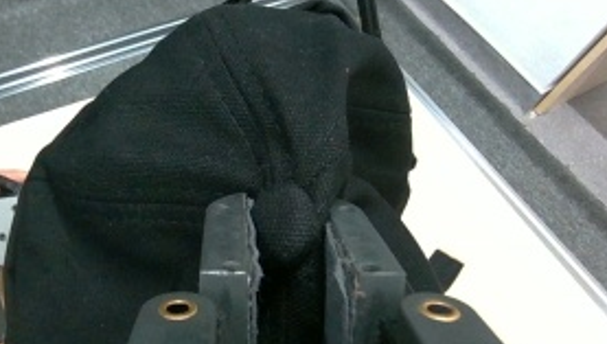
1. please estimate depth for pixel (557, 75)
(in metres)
1.4 m, roughly.
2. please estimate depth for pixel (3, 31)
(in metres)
1.3 m, roughly.
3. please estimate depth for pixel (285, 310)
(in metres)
0.1 m, roughly.
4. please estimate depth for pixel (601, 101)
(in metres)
1.6 m, roughly.
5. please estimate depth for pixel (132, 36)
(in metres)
1.4 m, roughly.
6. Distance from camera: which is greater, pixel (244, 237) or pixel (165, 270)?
It's pixel (165, 270).
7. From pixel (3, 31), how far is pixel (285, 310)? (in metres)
Roughly 1.6 m in a straight line.
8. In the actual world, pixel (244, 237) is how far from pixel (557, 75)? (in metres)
Somewhere around 1.5 m.
